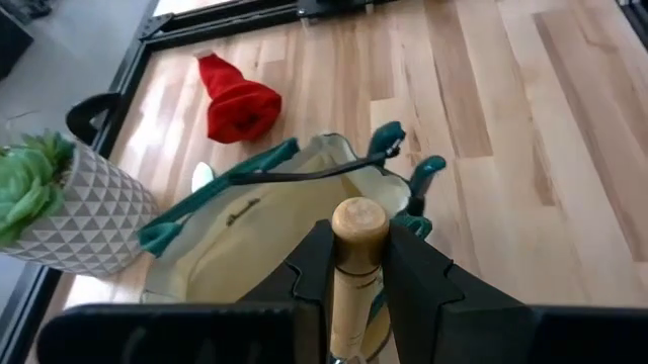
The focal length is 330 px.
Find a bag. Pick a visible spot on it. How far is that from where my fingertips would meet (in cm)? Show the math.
Where the fingertips would meet: pixel (356, 242), depth ~ 11.0 cm
Bag: pixel (221, 239), depth ~ 25.9 cm
Ahead = object depth - fingertip depth = 25.9 - 11.0 = 14.9 cm
Right of the fingertips ~ -9.3 cm
Down from the fingertips ~ 2.4 cm
Total distance = sqrt(ahead**2 + right**2 + down**2) = sqrt(14.9**2 + (-9.3)**2 + 2.4**2) = 17.7 cm
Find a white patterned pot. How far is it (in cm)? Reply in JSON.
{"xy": [79, 241], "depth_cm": 33.7}
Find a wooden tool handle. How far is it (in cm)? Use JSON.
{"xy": [360, 221], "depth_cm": 9.6}
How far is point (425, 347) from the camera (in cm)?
6.3
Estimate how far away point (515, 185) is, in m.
0.339
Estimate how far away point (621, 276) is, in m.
0.278
